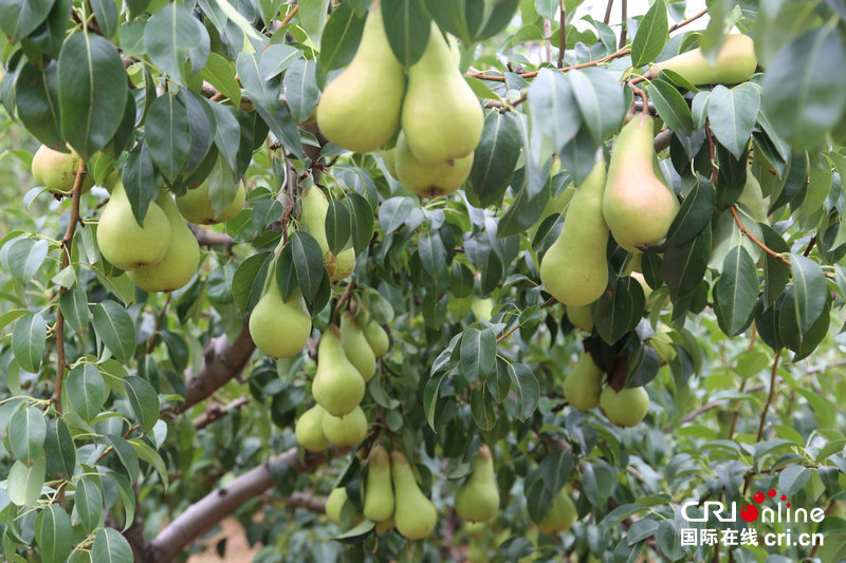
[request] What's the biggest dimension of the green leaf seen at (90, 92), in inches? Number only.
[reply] 3.4
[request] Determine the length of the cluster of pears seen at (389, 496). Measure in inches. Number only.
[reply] 5.4
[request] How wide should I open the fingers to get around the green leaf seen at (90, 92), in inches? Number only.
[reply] 1.9
